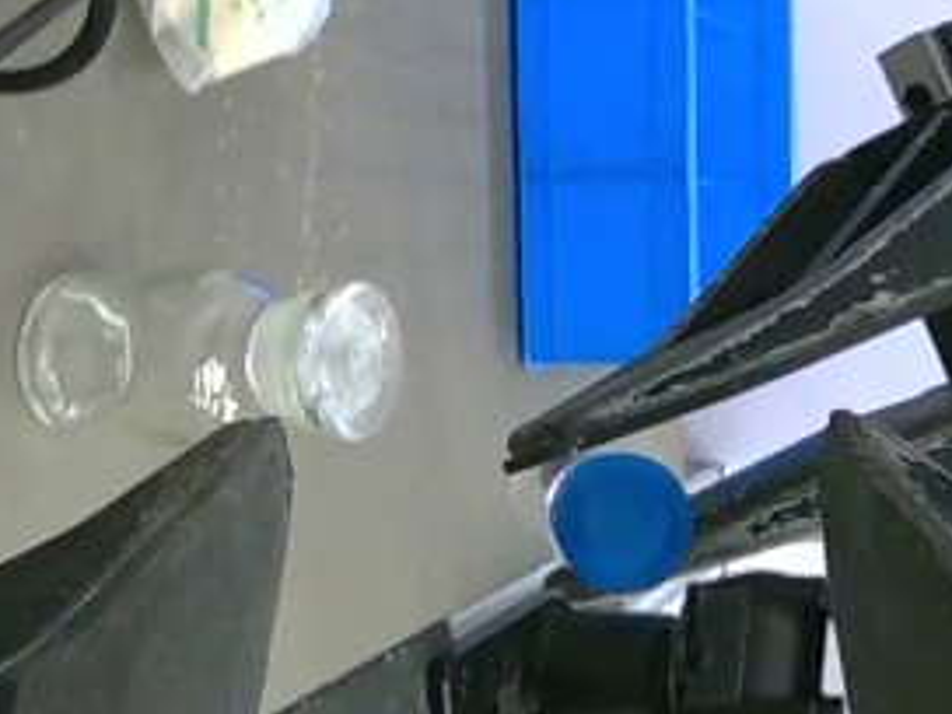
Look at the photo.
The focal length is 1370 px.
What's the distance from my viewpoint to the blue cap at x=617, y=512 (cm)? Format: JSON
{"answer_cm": 16.1}
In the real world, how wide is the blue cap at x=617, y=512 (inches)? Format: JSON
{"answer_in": 0.7}
